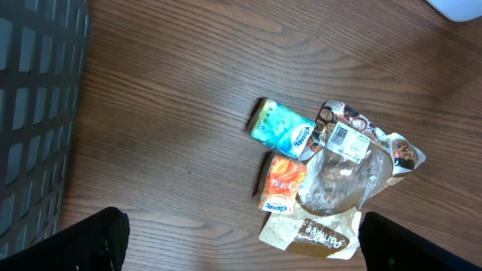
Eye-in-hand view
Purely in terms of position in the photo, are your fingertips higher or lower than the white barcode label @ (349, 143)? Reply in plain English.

The fingertips are lower in the photo.

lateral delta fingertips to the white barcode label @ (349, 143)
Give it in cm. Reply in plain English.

Taken left-right from the claw, the white barcode label @ (349, 143) is located 14.2 cm to the right.

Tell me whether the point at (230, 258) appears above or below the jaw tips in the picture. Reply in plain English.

In the picture, the point at (230, 258) is below the jaw tips.

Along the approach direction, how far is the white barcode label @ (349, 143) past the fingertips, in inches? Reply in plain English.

Measured along the approach axis, the fingertips are short of the white barcode label @ (349, 143) by 8.6 in.

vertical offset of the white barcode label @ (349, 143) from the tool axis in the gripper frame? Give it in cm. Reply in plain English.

The up/down offset of the white barcode label @ (349, 143) from the tool axis, in the gripper's own frame, is 7.9 cm down.

